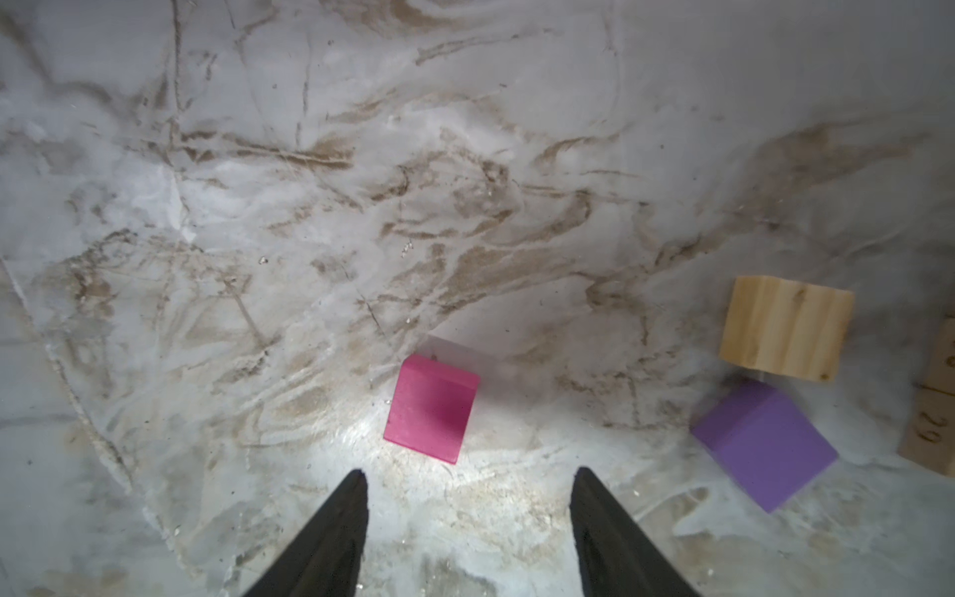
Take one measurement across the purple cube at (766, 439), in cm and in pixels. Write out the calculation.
Actual span ≈ 3.1 cm
Edge pixels: (727, 473), (800, 411)
Apparent span = sqrt((800 - 727)^2 + (473 - 411)^2) = 96 px
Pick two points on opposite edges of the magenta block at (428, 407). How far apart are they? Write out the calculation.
Actual span ≈ 2.9 cm
Edge pixels: (393, 397), (468, 418)
Apparent span = sqrt((468 - 393)^2 + (418 - 397)^2) = 78 px
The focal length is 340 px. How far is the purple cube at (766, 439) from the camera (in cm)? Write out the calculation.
Distance from the camera = focal length * actual span / apparent span = 340 * 3.1 / 96 = 11.0 cm
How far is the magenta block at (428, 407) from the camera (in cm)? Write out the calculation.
Distance from the camera = focal length * actual span / apparent span = 340 * 2.9 / 78 = 12.6 cm
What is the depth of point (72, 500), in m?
0.162
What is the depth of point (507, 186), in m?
0.134
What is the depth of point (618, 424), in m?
0.134
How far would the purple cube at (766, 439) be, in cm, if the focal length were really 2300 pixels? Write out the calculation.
Distance from the camera = focal length * actual span / apparent span = 2300 * 3.1 / 96 = 74.3 cm
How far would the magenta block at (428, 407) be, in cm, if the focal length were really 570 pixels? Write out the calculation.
Distance from the camera = focal length * actual span / apparent span = 570 * 2.9 / 78 = 21.2 cm
